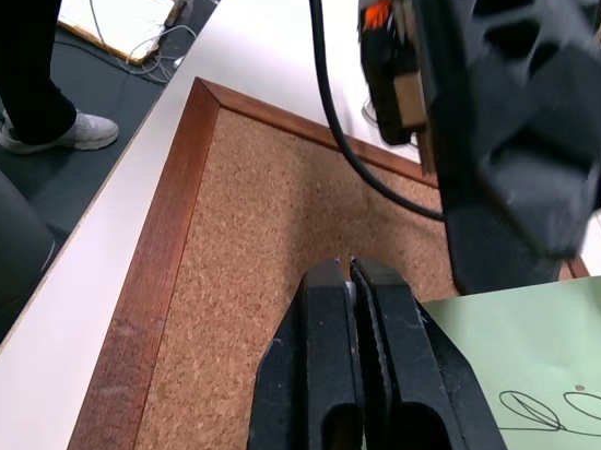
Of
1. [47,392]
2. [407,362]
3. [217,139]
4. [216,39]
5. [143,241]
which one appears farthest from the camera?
[216,39]

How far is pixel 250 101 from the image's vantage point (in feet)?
0.841

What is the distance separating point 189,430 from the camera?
13.5 cm

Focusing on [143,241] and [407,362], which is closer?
[407,362]

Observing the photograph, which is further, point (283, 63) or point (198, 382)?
point (283, 63)

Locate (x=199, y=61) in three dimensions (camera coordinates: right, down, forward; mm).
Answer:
(-63, -102, 270)

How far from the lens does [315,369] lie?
6.1 centimetres

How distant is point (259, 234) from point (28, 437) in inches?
4.39

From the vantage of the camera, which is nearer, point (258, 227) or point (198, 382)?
point (198, 382)

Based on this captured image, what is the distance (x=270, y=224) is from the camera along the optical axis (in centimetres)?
20.4

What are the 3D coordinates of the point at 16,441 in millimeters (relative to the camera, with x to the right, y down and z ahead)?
(-84, 64, 125)

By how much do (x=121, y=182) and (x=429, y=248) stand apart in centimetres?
16.5

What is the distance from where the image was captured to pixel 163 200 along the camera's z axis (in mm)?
183

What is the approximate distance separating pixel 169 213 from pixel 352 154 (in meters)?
0.117

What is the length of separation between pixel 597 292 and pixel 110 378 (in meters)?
0.134

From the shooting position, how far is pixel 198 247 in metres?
0.179

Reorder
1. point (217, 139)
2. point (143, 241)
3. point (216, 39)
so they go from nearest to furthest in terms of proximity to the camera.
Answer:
point (143, 241) < point (217, 139) < point (216, 39)

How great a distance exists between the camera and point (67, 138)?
3.422ft

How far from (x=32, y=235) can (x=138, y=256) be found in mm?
246

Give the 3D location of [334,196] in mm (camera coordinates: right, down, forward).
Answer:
(19, -16, 237)

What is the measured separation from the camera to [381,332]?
68 millimetres

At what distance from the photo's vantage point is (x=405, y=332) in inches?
2.65

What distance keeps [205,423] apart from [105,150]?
1125mm
